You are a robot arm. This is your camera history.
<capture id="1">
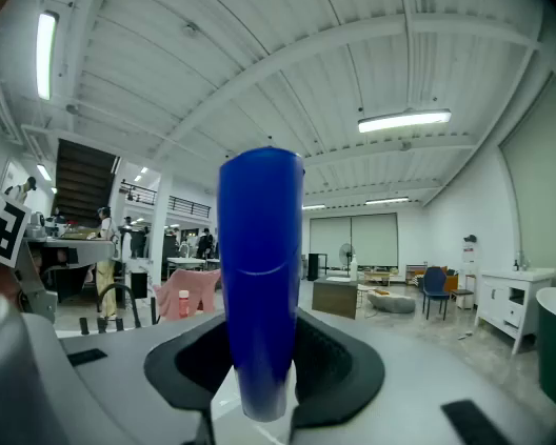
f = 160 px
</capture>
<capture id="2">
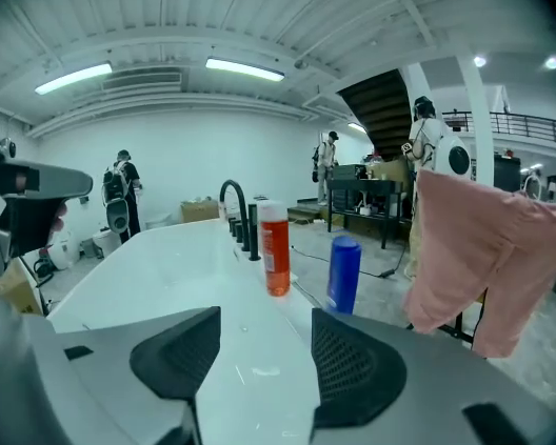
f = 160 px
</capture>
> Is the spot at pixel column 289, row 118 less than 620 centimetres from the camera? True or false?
true
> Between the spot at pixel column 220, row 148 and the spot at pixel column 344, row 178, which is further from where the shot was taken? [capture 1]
the spot at pixel column 344, row 178
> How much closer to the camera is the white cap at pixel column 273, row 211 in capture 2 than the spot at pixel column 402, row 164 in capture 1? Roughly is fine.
258 centimetres
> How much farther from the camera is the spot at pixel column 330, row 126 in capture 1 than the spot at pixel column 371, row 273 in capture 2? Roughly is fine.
77 centimetres
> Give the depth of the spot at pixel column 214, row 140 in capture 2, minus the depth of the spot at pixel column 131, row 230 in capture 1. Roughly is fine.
63 centimetres
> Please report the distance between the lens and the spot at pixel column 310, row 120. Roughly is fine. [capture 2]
406 centimetres
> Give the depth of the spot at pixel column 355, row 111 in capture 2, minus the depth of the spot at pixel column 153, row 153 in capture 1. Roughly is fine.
57 centimetres
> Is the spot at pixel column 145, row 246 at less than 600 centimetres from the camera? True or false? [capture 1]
true
